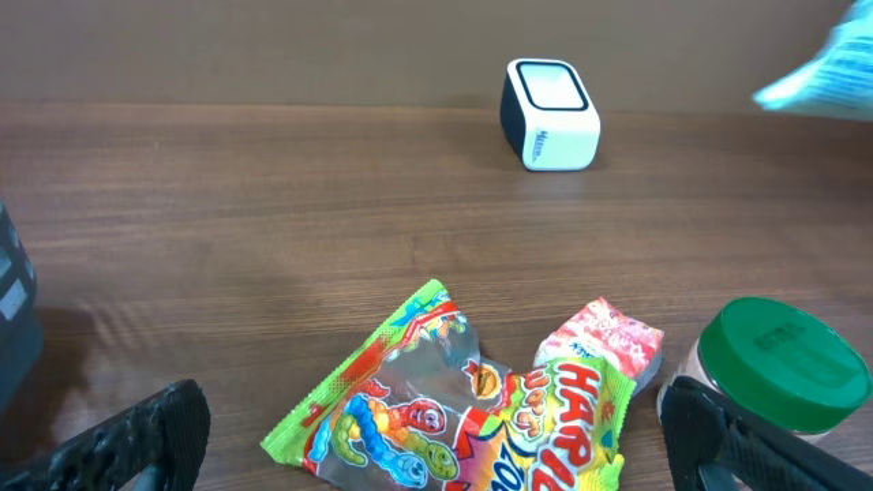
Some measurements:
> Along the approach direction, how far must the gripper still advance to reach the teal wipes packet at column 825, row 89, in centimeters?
approximately 11.4 centimeters
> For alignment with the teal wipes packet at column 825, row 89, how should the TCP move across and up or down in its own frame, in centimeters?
right: 15.5 centimeters, up: 5.1 centimeters
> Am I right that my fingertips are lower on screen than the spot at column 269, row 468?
no
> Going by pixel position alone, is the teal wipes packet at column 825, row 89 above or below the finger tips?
above
